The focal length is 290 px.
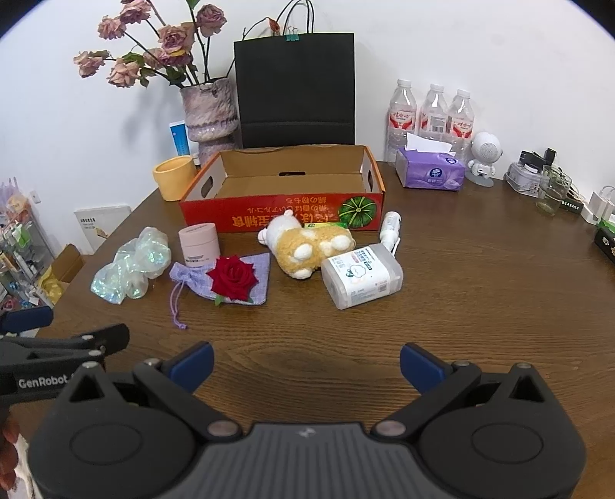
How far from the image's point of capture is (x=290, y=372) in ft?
0.94

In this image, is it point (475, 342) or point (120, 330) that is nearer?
point (120, 330)

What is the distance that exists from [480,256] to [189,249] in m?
0.45

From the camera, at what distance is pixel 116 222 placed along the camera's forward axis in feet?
3.34

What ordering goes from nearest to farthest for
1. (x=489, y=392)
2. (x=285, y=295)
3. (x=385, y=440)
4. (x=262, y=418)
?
(x=385, y=440) < (x=489, y=392) < (x=262, y=418) < (x=285, y=295)

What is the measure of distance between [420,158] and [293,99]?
0.30 m

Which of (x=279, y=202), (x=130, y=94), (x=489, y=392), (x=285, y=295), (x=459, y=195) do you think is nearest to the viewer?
(x=489, y=392)

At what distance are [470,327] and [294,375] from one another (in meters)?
0.22

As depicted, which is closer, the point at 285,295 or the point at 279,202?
the point at 285,295

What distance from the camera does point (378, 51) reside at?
49.7 cm

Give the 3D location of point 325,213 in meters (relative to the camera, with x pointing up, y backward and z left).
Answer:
(0.099, -0.438, -0.028)

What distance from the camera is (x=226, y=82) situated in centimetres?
54.2

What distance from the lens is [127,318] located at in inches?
13.69

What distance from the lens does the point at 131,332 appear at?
32.9 centimetres

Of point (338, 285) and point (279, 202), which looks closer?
point (338, 285)

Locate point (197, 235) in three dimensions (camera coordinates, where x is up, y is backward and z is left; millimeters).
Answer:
(59, -371, 152)

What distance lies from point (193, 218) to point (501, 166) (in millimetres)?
786

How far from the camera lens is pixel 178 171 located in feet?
1.79

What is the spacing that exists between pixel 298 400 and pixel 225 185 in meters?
0.52

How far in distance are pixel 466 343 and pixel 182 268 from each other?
0.38 metres

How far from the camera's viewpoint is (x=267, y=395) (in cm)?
27.0

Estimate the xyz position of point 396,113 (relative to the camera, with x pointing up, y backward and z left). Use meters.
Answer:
(0.379, -0.557, -0.205)

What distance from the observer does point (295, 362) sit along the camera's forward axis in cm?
29.6
